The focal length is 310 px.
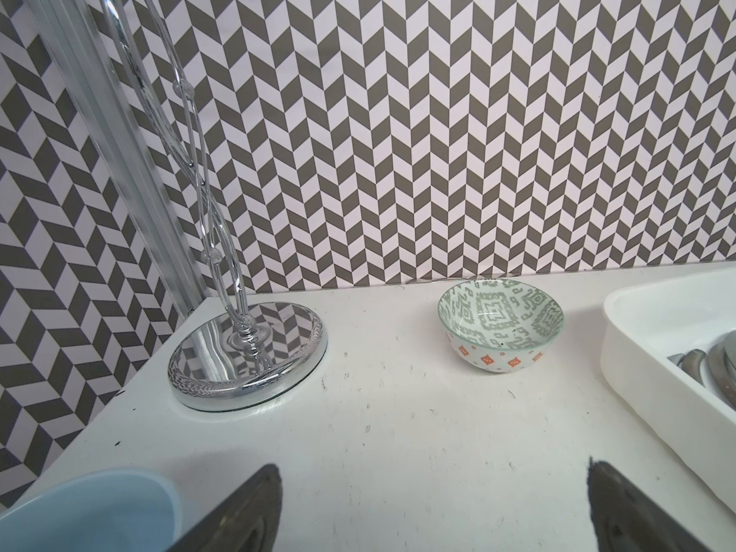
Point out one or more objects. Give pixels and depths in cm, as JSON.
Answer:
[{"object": "chrome stand", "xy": [247, 363], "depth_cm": 33.5}, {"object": "patterned bowl", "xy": [502, 325], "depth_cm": 33.3}, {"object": "light-blue mug", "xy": [71, 510], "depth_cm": 16.3}]

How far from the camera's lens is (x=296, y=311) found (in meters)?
0.402

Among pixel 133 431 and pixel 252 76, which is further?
pixel 252 76

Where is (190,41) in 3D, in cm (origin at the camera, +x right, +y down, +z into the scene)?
(-18.9, -24.0, 39.5)

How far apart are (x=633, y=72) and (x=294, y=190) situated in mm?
460

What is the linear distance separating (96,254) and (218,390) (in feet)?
0.703

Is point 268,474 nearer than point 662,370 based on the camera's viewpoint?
Yes

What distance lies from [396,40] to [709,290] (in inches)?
17.00

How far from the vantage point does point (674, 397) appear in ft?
0.591

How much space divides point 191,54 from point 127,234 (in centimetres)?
21.2

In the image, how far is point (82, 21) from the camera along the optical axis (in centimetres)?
38.0

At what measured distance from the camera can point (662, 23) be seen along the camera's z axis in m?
0.331

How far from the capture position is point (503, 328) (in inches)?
12.99

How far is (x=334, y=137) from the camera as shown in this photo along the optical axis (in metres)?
0.422

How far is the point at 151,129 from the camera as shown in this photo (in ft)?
1.426

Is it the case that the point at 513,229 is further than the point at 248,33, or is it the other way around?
the point at 513,229

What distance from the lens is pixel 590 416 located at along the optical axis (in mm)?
229

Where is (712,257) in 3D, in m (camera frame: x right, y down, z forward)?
(0.591, -0.033, 0.442)
